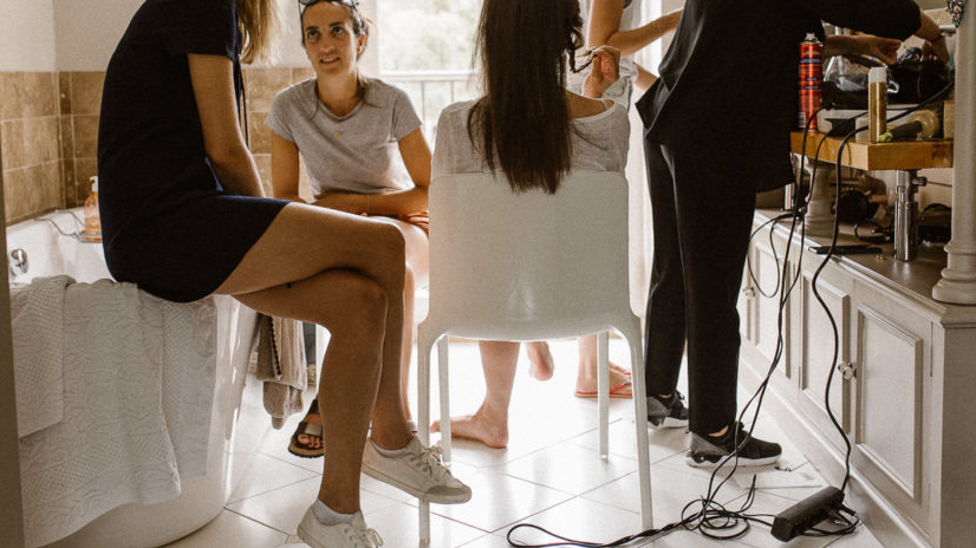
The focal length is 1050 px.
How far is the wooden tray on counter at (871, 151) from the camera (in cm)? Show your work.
Edges: (791, 148), (953, 157)
Actual size ~ 33.0 cm
Size in the image = sqrt((953 - 791)**2 + (157 - 148)**2) = 162 px
Depth = focal length * actual size / size in the image = 1050 * 33.0 / 162 = 213.9 cm
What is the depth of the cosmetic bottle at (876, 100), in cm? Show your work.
Edges: (877, 66), (877, 142)
Actual size ~ 15.7 cm
Size in the image = 142 - 66 = 76 px
Depth = focal length * actual size / size in the image = 1050 * 15.7 / 76 = 216.9 cm
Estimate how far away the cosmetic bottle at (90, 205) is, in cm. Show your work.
Edges: (91, 176), (90, 242)
Actual size ~ 22.5 cm
Size in the image = sqrt((91 - 90)**2 + (242 - 176)**2) = 66 px
Depth = focal length * actual size / size in the image = 1050 * 22.5 / 66 = 358.0 cm
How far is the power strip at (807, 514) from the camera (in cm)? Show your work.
Edges: (771, 534), (844, 493)
Actual size ~ 17.7 cm
Size in the image = sqrt((844 - 771)**2 + (534 - 493)**2) = 84 px
Depth = focal length * actual size / size in the image = 1050 * 17.7 / 84 = 221.2 cm
